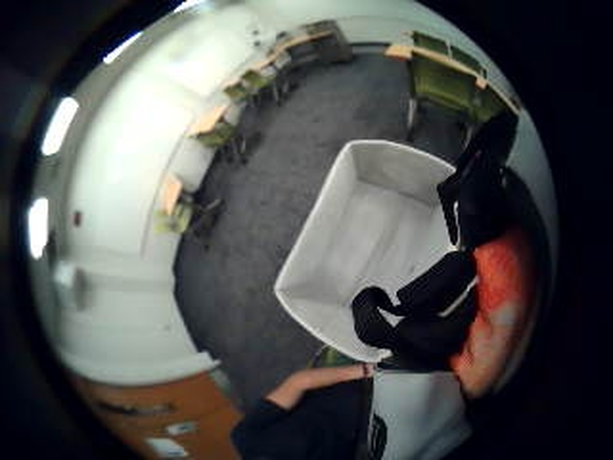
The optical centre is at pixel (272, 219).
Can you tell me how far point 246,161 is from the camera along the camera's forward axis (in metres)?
1.821

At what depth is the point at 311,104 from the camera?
156.5cm

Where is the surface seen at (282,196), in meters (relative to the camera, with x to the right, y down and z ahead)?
(0.097, -0.226, 1.400)

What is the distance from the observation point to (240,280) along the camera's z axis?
1418 mm

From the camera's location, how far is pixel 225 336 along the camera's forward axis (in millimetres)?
1364

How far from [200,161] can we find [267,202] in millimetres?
1576

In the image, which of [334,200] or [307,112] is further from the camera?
[307,112]

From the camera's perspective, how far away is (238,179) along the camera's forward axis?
180.4 centimetres

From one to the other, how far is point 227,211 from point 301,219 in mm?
949

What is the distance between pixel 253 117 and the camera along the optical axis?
2078 millimetres

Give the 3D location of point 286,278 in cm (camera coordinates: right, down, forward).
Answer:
(2.9, 12.2, 29.5)

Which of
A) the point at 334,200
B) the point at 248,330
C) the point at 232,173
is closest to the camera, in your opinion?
the point at 334,200

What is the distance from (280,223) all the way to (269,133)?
4.092 feet

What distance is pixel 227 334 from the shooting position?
4.446ft

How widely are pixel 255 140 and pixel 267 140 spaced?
0.690ft

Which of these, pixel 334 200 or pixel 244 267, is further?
pixel 244 267

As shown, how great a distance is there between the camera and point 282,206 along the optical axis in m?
1.374

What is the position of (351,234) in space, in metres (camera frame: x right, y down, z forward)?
(0.189, 0.035, 0.328)

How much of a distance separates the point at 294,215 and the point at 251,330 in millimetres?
1183

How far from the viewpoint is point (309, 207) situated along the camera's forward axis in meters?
1.233

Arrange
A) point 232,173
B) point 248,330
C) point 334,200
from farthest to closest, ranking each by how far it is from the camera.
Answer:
point 232,173
point 248,330
point 334,200

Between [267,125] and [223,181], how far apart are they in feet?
3.251

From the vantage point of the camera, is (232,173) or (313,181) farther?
(232,173)
